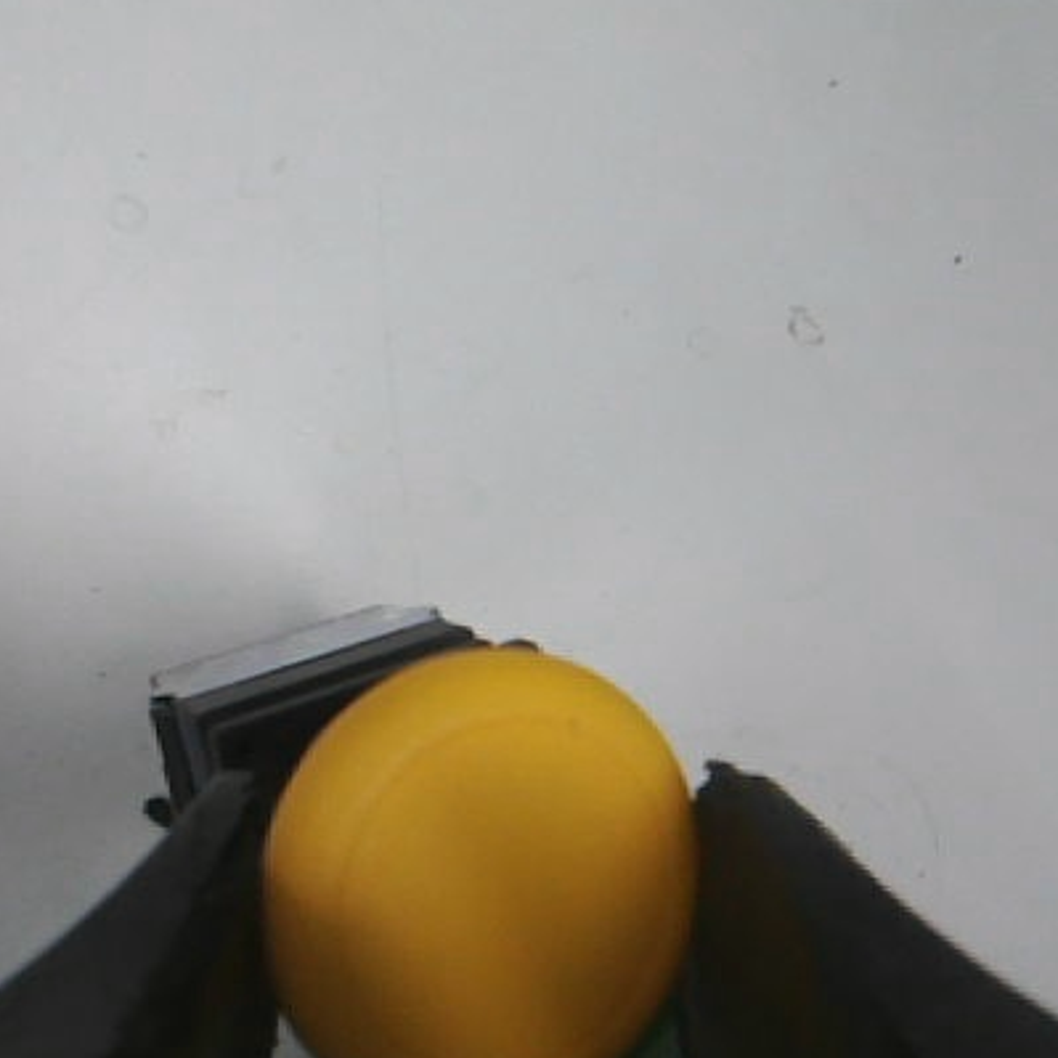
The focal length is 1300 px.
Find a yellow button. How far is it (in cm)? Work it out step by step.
Location: (478, 863)
Edges: (266, 885), (693, 885)
Size in the image = 693 - 266 = 427 px
Actual size ~ 3.7 cm
Distance from the camera = focal length * actual size / size in the image = 1300 * 3.7 / 427 = 11.3 cm
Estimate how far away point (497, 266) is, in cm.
22.8
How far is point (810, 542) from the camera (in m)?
0.257
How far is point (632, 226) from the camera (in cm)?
23.8
